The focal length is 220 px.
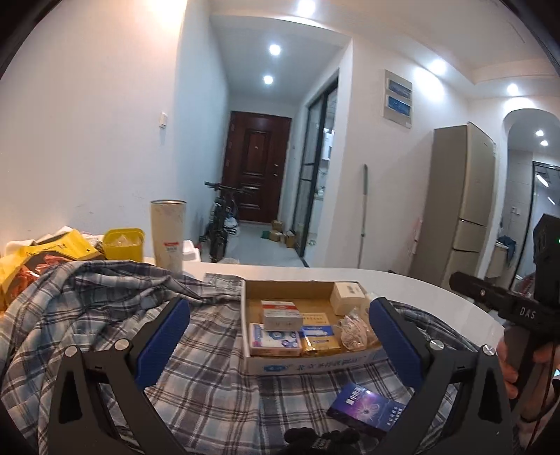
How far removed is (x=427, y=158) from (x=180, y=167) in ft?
7.200

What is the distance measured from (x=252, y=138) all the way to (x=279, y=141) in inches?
20.90

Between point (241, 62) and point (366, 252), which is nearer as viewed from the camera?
point (366, 252)

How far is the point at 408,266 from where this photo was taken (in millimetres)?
1829

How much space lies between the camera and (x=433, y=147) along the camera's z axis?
59.70 inches

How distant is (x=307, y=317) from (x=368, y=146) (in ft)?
5.136

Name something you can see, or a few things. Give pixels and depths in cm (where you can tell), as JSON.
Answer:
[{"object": "yellow container", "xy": [124, 245]}, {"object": "plaid shirt", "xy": [87, 315]}, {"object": "purple pack", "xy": [368, 411], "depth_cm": 16.2}, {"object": "tall tumbler", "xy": [168, 234], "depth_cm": 39.8}, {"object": "shallow cardboard box", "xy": [308, 364], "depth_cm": 23.2}]

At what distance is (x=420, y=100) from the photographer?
1388 mm

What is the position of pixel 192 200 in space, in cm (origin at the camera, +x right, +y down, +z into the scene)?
(-92.7, -38.5, 213.0)

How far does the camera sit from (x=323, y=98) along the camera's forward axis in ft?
7.363

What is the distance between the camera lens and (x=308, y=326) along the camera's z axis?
0.309 metres

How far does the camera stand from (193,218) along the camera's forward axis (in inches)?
88.88

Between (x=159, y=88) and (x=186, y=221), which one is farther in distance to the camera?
(x=186, y=221)

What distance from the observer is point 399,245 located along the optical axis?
1747 millimetres

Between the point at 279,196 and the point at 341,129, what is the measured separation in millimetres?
2701

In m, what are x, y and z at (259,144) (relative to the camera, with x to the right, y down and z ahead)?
(-0.387, -1.756, 3.856)

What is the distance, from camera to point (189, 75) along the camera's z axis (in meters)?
1.192

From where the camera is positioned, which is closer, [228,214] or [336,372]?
[336,372]
